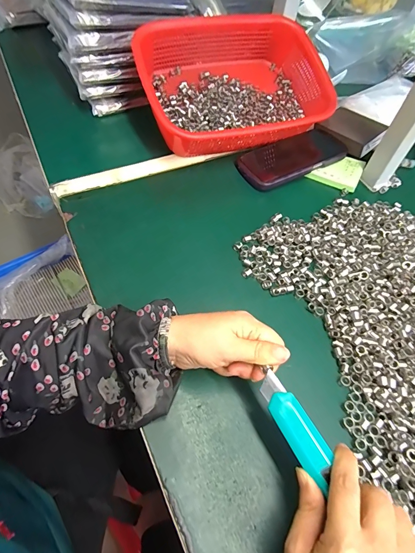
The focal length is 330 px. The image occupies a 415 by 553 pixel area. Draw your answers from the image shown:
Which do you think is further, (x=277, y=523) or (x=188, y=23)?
(x=188, y=23)

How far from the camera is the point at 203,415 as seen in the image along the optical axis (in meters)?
0.312

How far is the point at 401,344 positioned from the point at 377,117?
1.306 feet

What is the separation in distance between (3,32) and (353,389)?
96.7 cm

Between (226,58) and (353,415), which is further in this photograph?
(226,58)

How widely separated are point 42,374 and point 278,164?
430 mm

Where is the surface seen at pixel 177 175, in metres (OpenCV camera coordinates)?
(-0.045, -0.151, 0.496)

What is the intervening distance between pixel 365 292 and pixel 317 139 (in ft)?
0.960

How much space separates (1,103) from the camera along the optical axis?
1692 mm

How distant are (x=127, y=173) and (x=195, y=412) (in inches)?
13.55

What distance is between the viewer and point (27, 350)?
0.930 ft

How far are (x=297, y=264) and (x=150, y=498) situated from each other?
55.5 cm

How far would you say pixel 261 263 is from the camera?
407mm

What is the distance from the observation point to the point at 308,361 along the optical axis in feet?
1.155

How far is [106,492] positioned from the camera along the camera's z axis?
0.443 meters

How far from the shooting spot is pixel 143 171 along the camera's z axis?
0.491 metres

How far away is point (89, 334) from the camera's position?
288 millimetres

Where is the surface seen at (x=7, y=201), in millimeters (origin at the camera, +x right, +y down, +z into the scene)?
(-884, -330, 1459)

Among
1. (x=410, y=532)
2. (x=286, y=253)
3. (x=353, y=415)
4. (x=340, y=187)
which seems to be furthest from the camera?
(x=340, y=187)

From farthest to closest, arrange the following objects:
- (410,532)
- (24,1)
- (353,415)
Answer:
(24,1)
(353,415)
(410,532)

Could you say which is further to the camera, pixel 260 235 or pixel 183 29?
pixel 183 29

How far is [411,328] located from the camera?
35.4 cm

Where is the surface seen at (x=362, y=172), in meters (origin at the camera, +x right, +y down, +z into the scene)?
(0.239, -0.162, 0.513)
